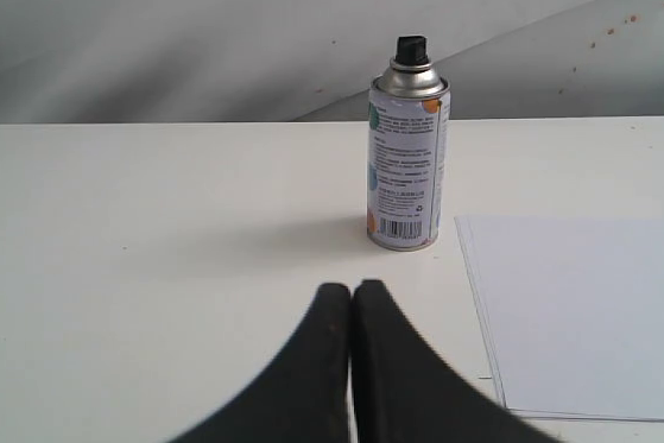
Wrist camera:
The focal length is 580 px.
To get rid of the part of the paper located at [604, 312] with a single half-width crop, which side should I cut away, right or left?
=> right
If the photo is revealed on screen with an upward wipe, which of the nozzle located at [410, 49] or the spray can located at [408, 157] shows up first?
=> the spray can
